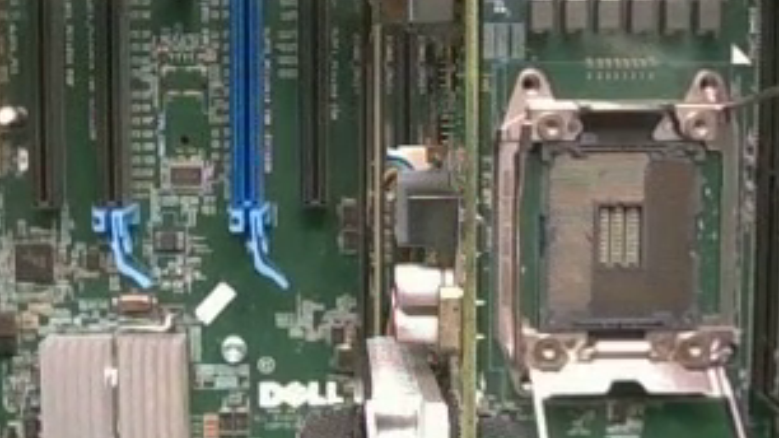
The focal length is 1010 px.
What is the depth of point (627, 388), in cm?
30.8
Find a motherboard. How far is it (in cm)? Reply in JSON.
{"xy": [207, 332], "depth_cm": 31.2}
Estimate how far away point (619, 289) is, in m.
0.314
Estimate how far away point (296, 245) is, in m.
0.311
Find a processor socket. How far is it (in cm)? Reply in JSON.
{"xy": [614, 227], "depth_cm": 31.3}
